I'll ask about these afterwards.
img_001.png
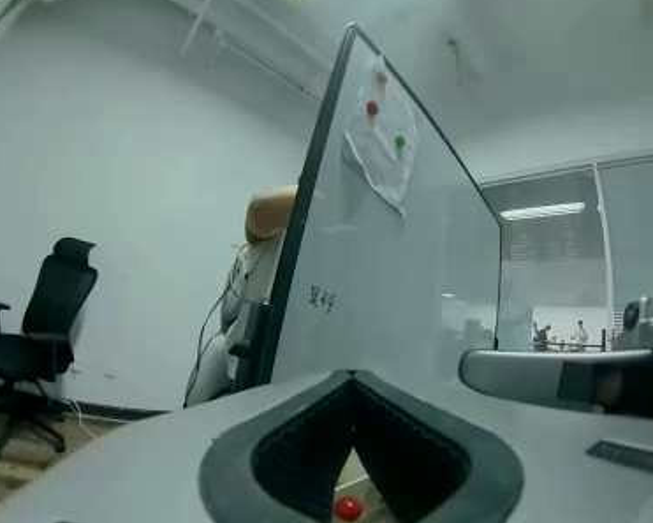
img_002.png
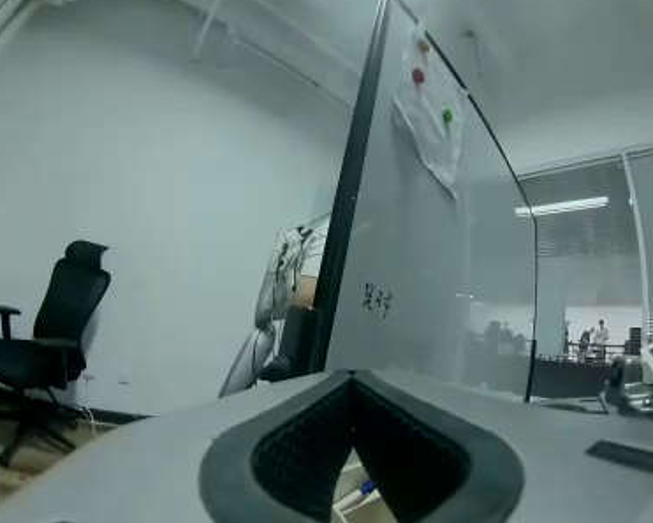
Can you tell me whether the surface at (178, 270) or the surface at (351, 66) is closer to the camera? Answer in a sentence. Of the surface at (178, 270) and the surface at (351, 66), nearest the camera position is the surface at (178, 270).
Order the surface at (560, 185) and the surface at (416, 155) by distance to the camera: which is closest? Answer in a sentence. Out of the surface at (560, 185) and the surface at (416, 155), closest to the camera is the surface at (416, 155).
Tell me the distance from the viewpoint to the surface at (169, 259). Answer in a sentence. The estimated depth of the surface at (169, 259) from the camera is 1.81 m.
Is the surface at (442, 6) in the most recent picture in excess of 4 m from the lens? No.
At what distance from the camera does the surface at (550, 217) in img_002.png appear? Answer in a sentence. The distance from the camera to the surface at (550, 217) in img_002.png is 1.52 m.
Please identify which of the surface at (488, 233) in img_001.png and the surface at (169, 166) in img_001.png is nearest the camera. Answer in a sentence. In the depth comparison of the surface at (488, 233) in img_001.png and the surface at (169, 166) in img_001.png, the closer one is the surface at (488, 233) in img_001.png.
